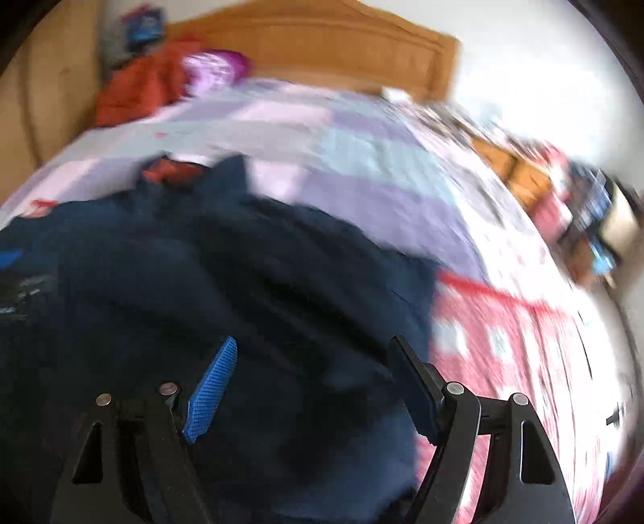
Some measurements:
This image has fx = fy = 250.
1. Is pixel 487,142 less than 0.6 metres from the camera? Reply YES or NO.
NO
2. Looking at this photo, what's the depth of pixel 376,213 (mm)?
358 millimetres
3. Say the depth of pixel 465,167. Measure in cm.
62.1 centimetres
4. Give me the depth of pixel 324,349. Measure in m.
0.171 metres
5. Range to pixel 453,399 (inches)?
2.5 inches
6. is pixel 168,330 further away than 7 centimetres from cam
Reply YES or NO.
YES
